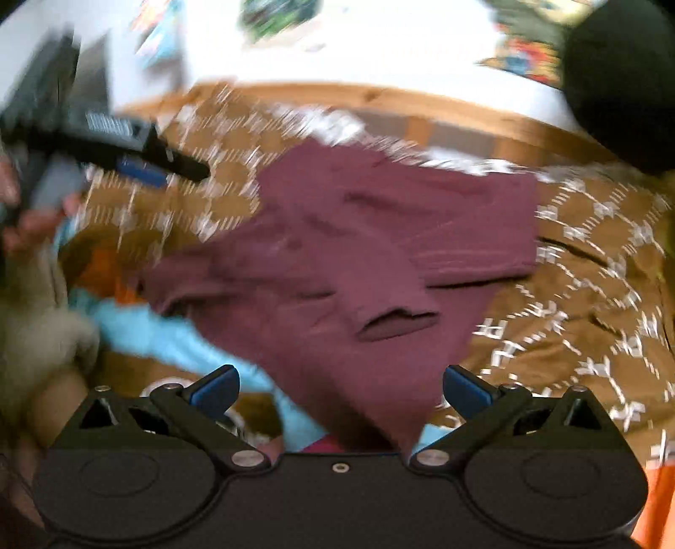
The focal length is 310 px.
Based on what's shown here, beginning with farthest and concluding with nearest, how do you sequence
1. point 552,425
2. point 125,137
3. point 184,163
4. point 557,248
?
point 557,248 > point 184,163 > point 125,137 > point 552,425

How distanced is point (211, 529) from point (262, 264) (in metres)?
0.32

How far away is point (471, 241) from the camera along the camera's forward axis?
14.63 inches

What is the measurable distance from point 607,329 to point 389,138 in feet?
1.81

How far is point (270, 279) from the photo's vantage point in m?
0.32

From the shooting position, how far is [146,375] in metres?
0.23

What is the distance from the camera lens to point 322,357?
0.25 m

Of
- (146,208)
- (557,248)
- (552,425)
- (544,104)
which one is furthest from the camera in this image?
(544,104)

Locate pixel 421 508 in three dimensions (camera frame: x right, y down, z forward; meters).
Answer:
(0.013, 0.036, 0.042)

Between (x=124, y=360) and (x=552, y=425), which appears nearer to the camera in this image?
(x=552, y=425)

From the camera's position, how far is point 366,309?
28.8 centimetres

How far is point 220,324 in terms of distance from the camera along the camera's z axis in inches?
10.65

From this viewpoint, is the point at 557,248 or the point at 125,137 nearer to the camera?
the point at 125,137

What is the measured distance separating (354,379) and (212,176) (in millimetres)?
398

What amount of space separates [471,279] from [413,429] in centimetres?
18.8

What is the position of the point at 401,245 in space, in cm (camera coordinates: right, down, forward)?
(7.5, -5.8, 38.7)

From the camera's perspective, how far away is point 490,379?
0.23 m

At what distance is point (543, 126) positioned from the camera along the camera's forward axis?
46.3 cm

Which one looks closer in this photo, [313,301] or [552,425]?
[552,425]

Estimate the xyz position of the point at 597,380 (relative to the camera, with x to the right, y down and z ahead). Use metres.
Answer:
(0.206, 0.072, 0.184)

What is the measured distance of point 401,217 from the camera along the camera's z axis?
0.42m

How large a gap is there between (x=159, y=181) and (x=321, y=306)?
17.7 centimetres

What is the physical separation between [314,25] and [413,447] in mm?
830
